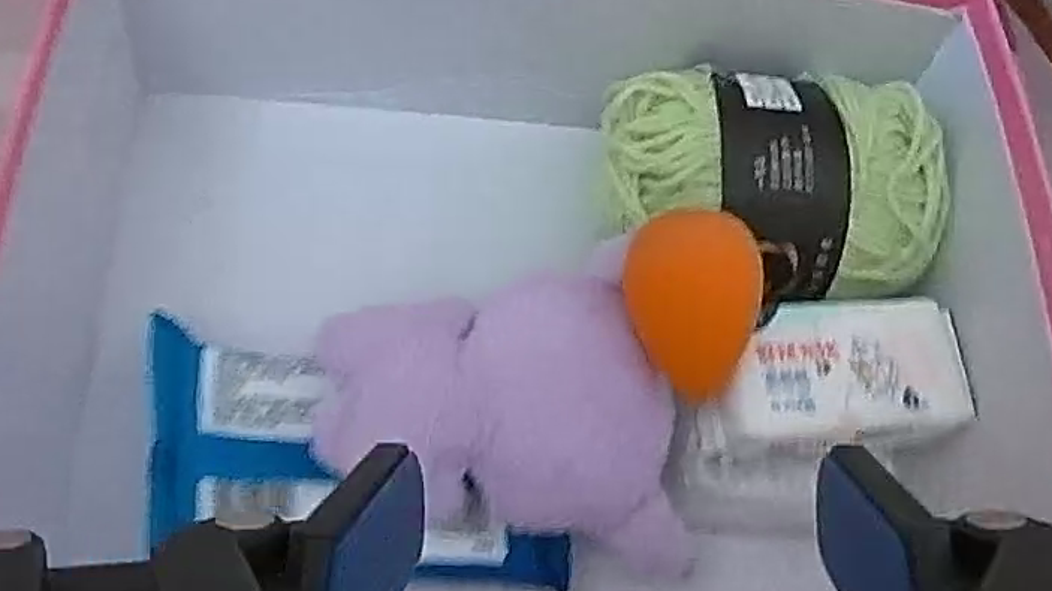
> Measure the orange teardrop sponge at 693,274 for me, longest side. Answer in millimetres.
54 millimetres
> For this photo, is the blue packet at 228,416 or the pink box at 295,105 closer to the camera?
the blue packet
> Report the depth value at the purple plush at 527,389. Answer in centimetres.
30.6 centimetres
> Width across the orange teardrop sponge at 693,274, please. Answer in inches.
1.5 inches
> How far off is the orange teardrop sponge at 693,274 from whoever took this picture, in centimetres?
30.8 centimetres
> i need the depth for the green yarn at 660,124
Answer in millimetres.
340 millimetres
